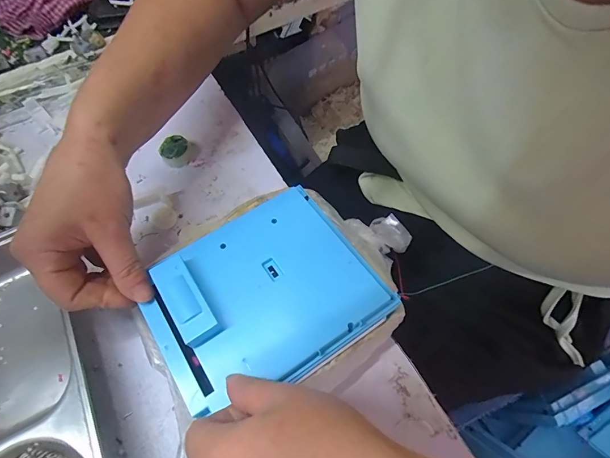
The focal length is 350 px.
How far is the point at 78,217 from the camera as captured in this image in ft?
0.694

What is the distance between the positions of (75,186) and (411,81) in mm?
222

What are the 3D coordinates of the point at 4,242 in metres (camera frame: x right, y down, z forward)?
(-0.265, 0.012, 0.292)

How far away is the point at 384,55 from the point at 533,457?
1.969ft

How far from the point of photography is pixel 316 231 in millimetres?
281

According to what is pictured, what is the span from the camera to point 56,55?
1.462ft

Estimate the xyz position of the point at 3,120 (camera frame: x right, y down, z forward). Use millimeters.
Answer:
(-373, -135, 413)

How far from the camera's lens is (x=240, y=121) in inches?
16.20

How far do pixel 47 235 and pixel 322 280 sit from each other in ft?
0.594

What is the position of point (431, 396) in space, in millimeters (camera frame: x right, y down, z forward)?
(95, 127, 272)

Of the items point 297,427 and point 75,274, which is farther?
point 75,274

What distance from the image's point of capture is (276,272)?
10.15 inches

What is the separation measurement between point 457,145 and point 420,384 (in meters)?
0.178

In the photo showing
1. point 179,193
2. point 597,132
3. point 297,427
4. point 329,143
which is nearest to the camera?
point 297,427

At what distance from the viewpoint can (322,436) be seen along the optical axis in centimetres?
14.3

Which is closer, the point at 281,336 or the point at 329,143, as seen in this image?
the point at 281,336

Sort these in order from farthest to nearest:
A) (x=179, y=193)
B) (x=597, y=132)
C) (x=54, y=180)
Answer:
1. (x=179, y=193)
2. (x=54, y=180)
3. (x=597, y=132)

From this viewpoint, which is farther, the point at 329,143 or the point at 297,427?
the point at 329,143

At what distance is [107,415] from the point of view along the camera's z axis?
262mm

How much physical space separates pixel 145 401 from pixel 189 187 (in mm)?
206

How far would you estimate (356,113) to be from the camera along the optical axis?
1.064 m

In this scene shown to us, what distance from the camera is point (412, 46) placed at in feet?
0.735

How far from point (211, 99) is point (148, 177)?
12.6 cm
